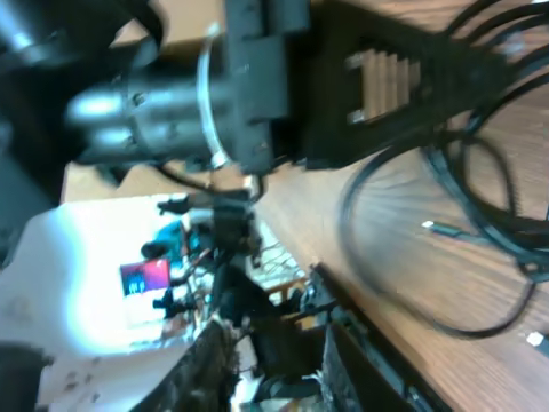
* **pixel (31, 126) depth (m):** 0.164
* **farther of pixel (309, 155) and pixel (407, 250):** pixel (407, 250)
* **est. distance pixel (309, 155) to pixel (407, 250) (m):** 0.277
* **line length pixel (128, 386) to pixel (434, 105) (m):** 0.339
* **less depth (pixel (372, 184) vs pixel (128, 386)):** pixel (128, 386)
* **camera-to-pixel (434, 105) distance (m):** 0.147
